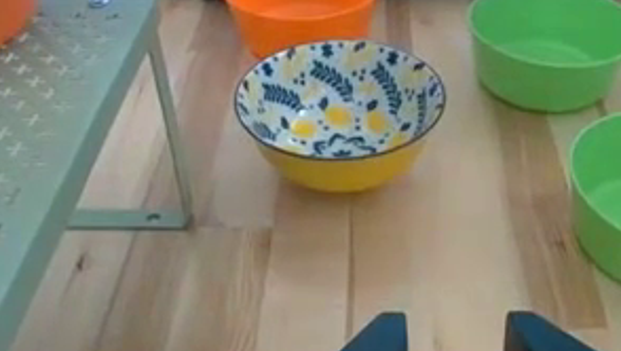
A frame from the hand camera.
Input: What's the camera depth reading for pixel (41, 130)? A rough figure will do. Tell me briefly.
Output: I'd estimate 252 millimetres.
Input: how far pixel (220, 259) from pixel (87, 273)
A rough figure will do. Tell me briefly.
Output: Roughly 71 millimetres.
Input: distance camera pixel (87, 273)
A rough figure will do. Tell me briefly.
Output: I'd estimate 384 millimetres.
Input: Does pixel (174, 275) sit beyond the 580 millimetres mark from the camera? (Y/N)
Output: N
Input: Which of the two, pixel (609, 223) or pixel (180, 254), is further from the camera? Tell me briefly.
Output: Pixel (180, 254) sits farther back.
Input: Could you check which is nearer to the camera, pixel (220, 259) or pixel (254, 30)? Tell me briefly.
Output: It's pixel (220, 259).
